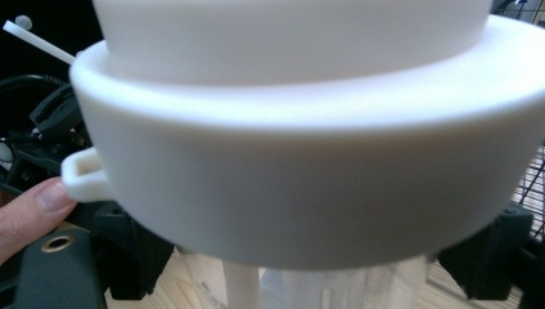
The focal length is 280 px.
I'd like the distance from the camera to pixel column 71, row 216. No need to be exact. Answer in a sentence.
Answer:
The depth at pixel column 71, row 216 is 15 cm.
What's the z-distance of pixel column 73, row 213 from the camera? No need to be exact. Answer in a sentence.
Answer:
Judging by eye, pixel column 73, row 213 is 15 cm from the camera.
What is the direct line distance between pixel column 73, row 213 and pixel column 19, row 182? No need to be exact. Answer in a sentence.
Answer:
The distance of pixel column 73, row 213 from pixel column 19, row 182 is about 3 cm.
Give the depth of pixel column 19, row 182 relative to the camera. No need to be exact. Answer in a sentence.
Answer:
Pixel column 19, row 182 appears at a camera distance of 14 cm.
